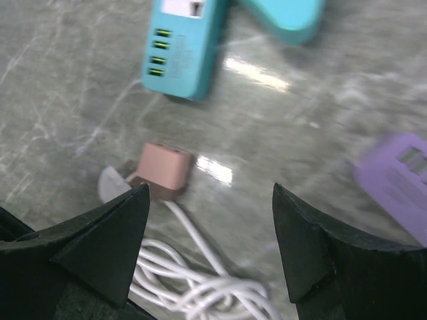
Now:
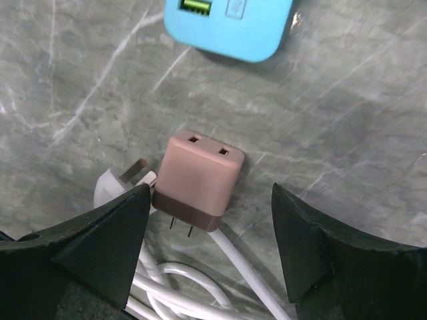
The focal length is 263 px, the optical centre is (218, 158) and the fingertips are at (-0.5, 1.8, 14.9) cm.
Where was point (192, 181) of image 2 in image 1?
[158, 168]
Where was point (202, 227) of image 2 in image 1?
[163, 198]
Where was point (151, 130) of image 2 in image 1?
[137, 143]
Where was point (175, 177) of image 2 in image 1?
[148, 165]
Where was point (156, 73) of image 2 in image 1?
[141, 109]
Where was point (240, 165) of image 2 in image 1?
[188, 161]
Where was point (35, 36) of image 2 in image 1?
[74, 91]
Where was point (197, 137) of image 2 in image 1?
[163, 144]
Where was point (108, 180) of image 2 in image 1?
[110, 171]
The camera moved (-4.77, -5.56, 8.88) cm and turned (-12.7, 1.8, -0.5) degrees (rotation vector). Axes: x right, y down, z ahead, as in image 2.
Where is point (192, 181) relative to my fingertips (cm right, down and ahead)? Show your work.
Match in image 1: (158, 168)
Lens distortion: small
Corrected for the turn = (158, 168) rotated by (12.7, -1.8, 0.5) degrees = (148, 108)
Shift in y = 108 - 181 = -73 px
Pixels from centre = 108 - 158 = -50 px
Depth = (focal length × move down - pixels from centre × move ahead) / shift = (263 × (-5.56) - (-50) × 8.88) / (-73) = (-1462.28 - (-444)) / (-73) = -1018.28 / (-73) = 13.9 cm
Right of the camera = (x - centre x) × depth / focal length = (192 - 218) × 13.9 / 263 = -1.4 cm
Down from the camera = (y - centre y) × depth / focal length = (181 - 158) × 13.9 / 263 = 1.2 cm
From the fingertips = (right, down, depth) - fingertips = (-1.4, 1.2, 13.9) - (-0.5, 1.8, 14.9) = (-0.9, -0.6, -1.0) cm
If I closed now, would that point be between the fingertips? maybe
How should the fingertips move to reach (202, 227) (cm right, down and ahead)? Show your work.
Match in image 1: (163, 198)
Lens distortion: small
Corrected for the turn = (163, 198) rotated by (12.7, -1.8, 0.5) degrees = (155, 139)
Shift in y = 139 - 227 = -88 px
Pixels from centre = 139 - 158 = -19 px
Depth = (focal length × move down - pixels from centre × move ahead) / shift = (263 × (-5.56) - (-19) × 8.88) / (-88) = (-1462.28 - (-168.72)) / (-88) = -1293.56 / (-88) = 14.7 cm
Right of the camera = (x - centre x) × depth / focal length = (202 - 218) × 14.7 / 263 = -0.9 cm
Down from the camera = (y - centre y) × depth / focal length = (227 - 158) × 14.7 / 263 = 3.9 cm
From the fingertips = (right, down, depth) - fingertips = (-0.9, 3.9, 14.7) - (-0.5, 1.8, 14.9) = (-0.4, 2.1, -0.2) cm
If I closed now, would that point be between the fingertips? maybe
